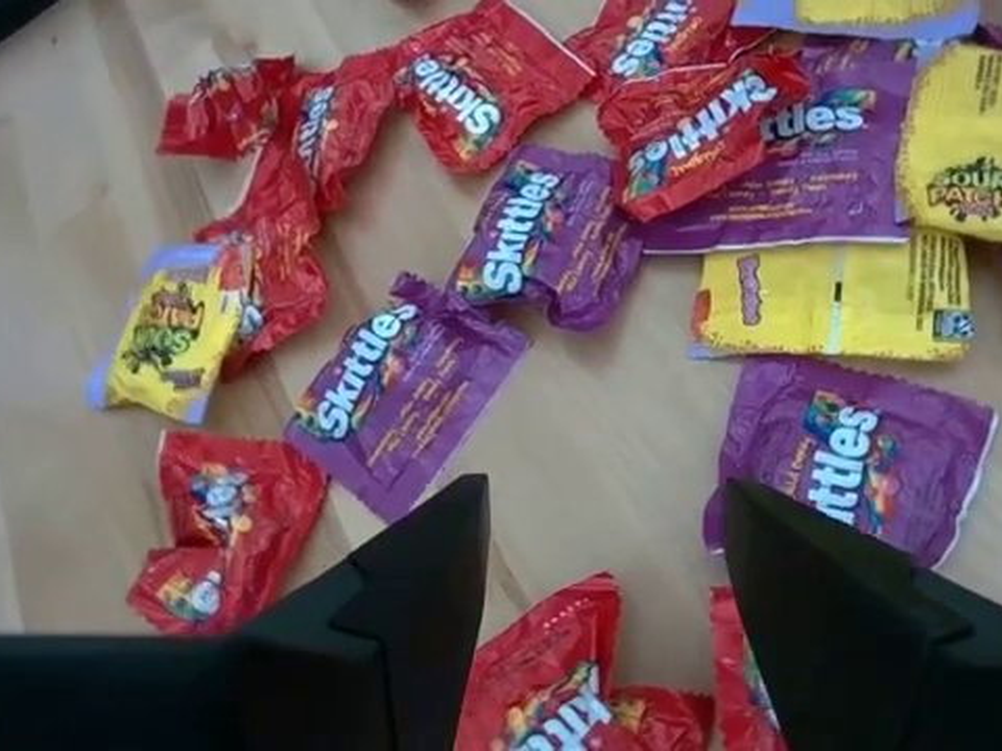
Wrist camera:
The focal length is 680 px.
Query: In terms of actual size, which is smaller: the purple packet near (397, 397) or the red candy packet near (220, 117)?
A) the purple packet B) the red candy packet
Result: B)
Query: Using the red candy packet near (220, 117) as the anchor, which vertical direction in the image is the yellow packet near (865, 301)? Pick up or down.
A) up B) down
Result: B)
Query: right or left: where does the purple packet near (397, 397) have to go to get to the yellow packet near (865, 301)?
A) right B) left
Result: A)
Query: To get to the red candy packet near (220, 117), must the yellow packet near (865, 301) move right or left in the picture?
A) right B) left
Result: B)
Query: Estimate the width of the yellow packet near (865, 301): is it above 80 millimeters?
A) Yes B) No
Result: B)
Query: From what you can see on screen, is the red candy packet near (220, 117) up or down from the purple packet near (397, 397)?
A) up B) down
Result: A)
